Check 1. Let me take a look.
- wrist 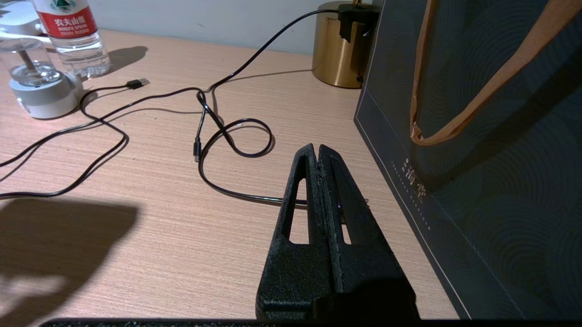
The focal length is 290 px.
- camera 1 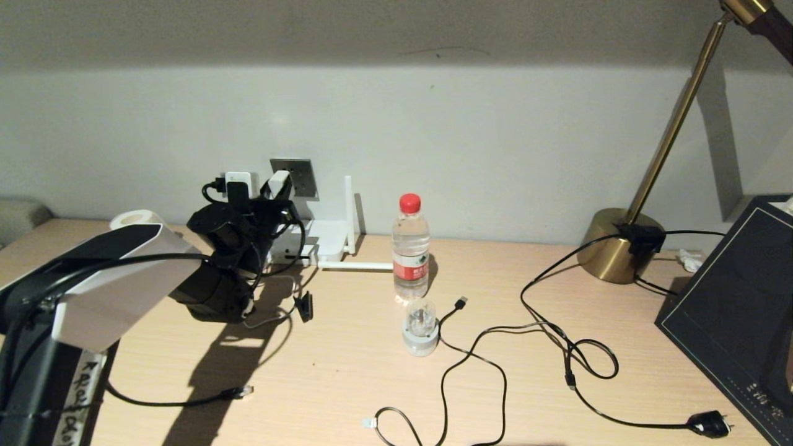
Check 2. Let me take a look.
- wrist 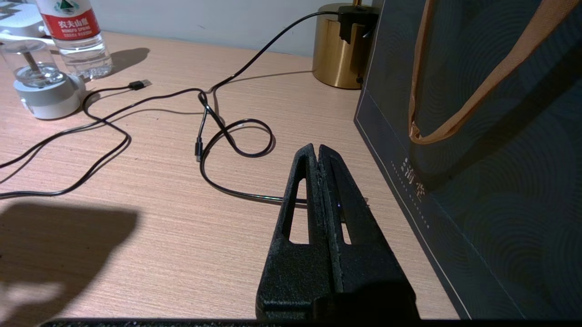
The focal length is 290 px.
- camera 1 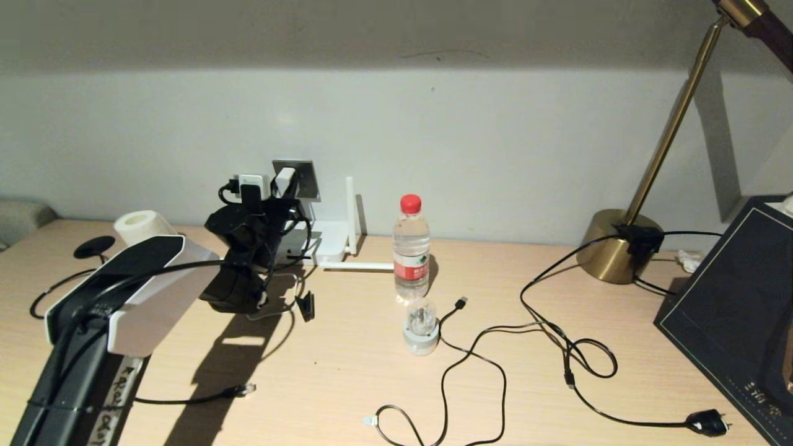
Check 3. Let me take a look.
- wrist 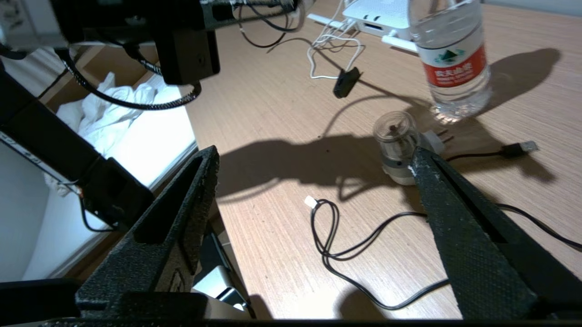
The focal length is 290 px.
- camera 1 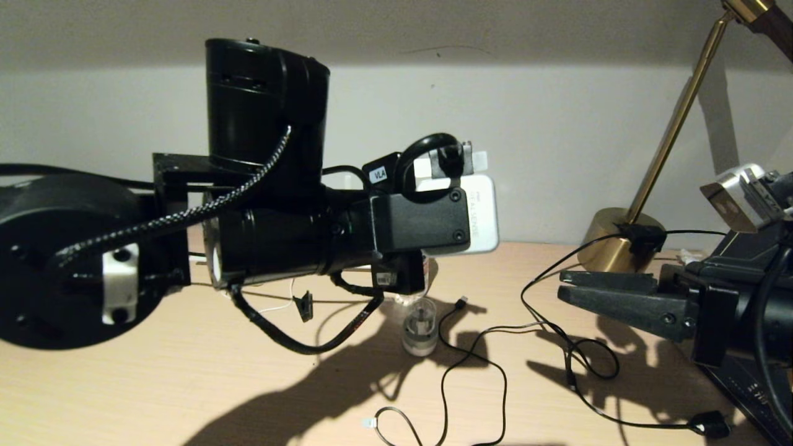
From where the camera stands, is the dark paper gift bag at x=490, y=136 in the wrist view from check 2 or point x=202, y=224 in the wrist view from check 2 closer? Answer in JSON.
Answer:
{"value": "dark paper gift bag at x=490, y=136 in the wrist view from check 2"}
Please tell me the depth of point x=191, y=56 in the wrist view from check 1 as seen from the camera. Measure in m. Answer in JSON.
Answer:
{"value_m": 0.525}
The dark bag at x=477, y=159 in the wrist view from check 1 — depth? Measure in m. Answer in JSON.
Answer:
{"value_m": 0.197}
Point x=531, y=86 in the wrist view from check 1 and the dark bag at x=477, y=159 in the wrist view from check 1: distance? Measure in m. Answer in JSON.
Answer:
{"value_m": 0.056}
